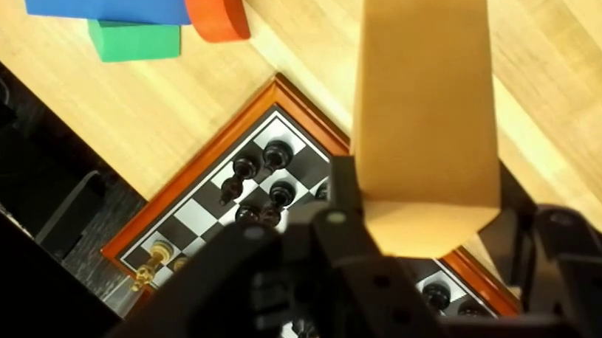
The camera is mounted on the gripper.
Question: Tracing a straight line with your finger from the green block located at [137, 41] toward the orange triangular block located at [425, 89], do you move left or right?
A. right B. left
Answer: A. right

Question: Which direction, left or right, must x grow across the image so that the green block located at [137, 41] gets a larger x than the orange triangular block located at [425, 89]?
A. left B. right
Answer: A. left

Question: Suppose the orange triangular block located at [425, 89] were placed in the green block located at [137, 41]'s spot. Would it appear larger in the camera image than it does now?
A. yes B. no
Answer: B. no

